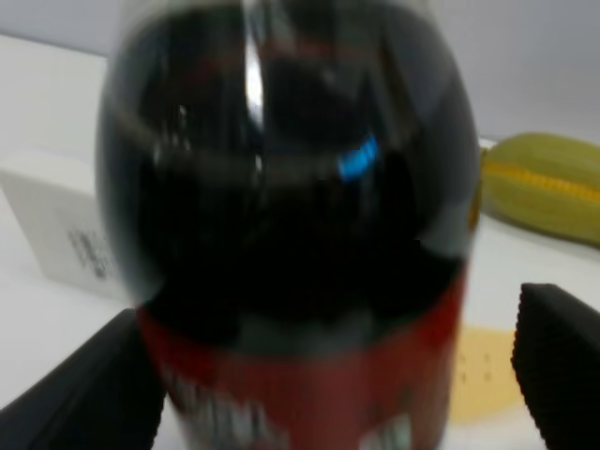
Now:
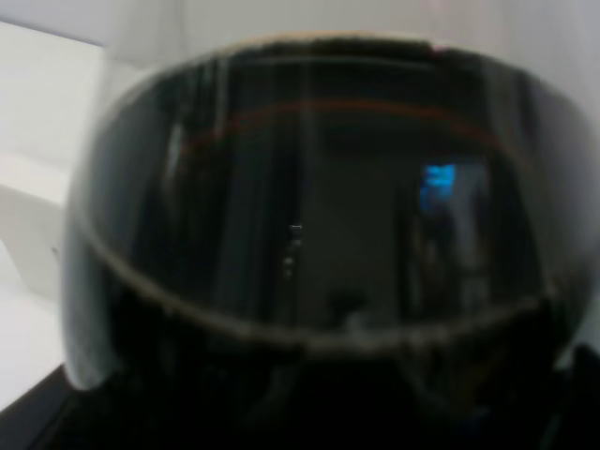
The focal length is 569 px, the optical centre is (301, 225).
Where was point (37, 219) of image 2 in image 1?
[54, 208]
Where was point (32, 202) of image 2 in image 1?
[50, 191]
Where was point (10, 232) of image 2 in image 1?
[30, 222]
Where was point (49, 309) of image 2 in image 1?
[64, 294]
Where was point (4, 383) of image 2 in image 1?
[26, 358]
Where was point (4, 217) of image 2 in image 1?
[24, 207]
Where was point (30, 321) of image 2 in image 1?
[48, 304]
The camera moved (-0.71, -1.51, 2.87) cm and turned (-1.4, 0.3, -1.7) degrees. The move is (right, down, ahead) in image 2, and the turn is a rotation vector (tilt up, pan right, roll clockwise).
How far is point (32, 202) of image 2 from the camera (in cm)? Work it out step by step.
Match in image 1: (50, 191)
Lens distortion: small
Corrected for the turn = (50, 191) rotated by (1.4, -0.3, 1.7) degrees = (47, 169)
Shift in y = 169 − 202 = -33 px
Pixels from centre = 169 − 225 = -56 px
Depth = (focal length × move down − pixels from centre × move ahead) ÷ shift = (569 × (-1.51) − (-56) × 2.87) ÷ (-33) = (-859.19 − (-160.72)) ÷ (-33) = -698.47 ÷ (-33) = 21.2 cm
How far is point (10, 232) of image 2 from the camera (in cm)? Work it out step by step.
Match in image 1: (30, 222)
Lens distortion: small
Corrected for the turn = (30, 222) rotated by (1.4, -0.3, 1.7) degrees = (27, 200)
Shift in y = 200 − 232 = -32 px
Pixels from centre = 200 − 225 = -25 px
Depth = (focal length × move down − pixels from centre × move ahead) ÷ shift = (569 × (-1.51) − (-25) × 2.87) ÷ (-32) = (-859.19 − (-71.75)) ÷ (-32) = -787.44 ÷ (-32) = 24.6 cm
